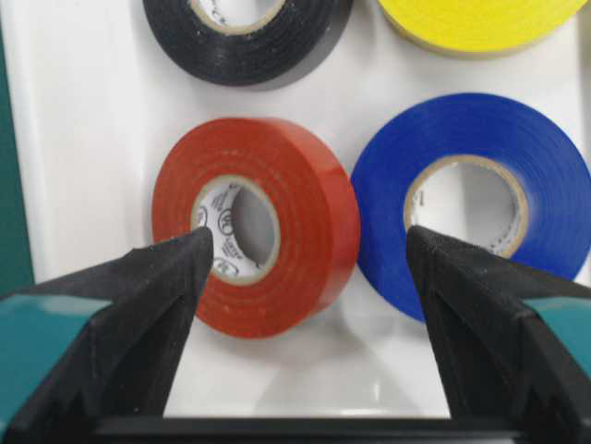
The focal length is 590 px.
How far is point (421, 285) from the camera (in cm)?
15.2
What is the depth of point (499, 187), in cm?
18.8
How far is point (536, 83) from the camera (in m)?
0.19
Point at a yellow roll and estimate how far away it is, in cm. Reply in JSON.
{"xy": [464, 27], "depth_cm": 17.3}
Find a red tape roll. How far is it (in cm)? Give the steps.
Pixel: (270, 156)
Edge pixels: (204, 125), (310, 313)
Size in the image = sqrt((310 - 204)^2 + (313 - 125)^2) = 216 px
True size ≈ 7.0 cm
Depth = focal length * true size / size in the image = 590 * 7.0 / 216 = 19.1 cm
